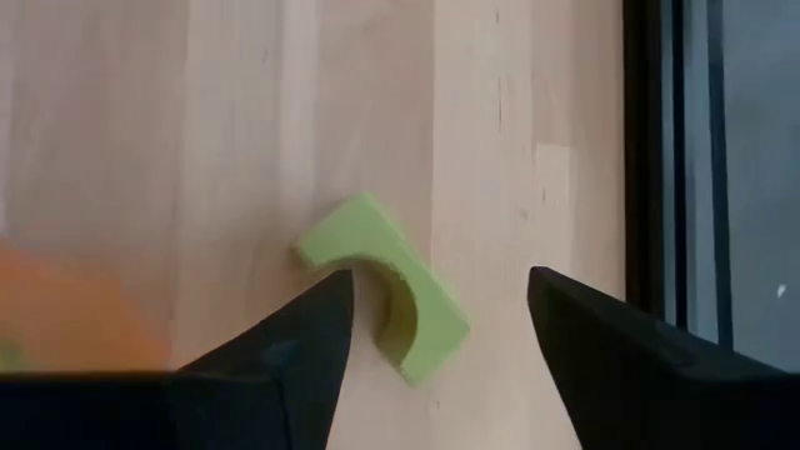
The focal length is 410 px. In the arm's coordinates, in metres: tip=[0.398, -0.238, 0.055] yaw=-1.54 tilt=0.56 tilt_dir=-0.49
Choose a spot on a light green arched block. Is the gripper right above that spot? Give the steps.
Light green arched block: at (356, 235)
Spot straight below the gripper: (408, 289)
Error right in the picture ≈ -0.018 m
Error up in the picture ≈ 0.018 m
Picture right, in the arm's axes = (cos(yaw), sin(yaw)) = (cos(-1.54), sin(-1.54)) = (0.031, -1.000)
Picture up, in the arm's axes = (-sin(yaw), cos(yaw)) = (1.000, 0.031)
Move = error right × picture right + error up × picture up = -0.018 × (0.031, -1.000) + 0.018 × (1.000, 0.031) = (0.017, 0.019) m
New position = tip + move = (0.398, -0.238) + (0.017, 0.019) = (0.415, -0.219) m
Length of the move = √(0.017² + 0.019²) = 0.025 m
Lined up (within 0.02 m)? 0.025 ≥ 0.02, so no
